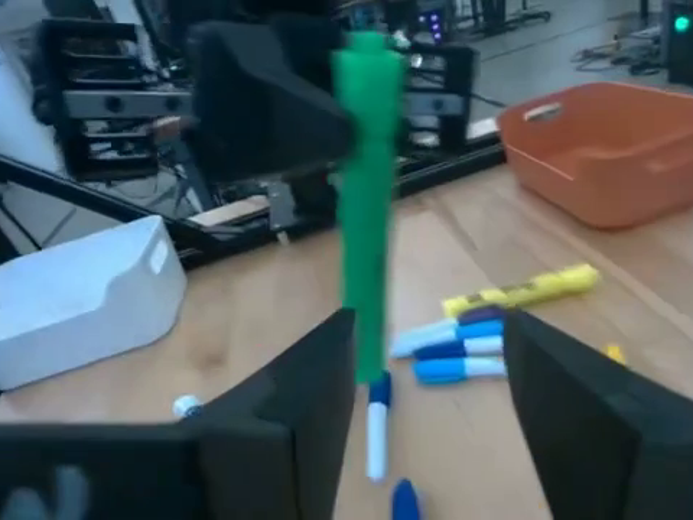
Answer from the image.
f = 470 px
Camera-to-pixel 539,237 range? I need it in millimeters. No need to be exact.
436

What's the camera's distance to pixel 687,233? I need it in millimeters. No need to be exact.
376

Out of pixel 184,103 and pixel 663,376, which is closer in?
pixel 184,103

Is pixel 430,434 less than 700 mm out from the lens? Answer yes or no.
Yes

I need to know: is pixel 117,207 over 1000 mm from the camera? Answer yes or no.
No

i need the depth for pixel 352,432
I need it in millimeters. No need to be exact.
311

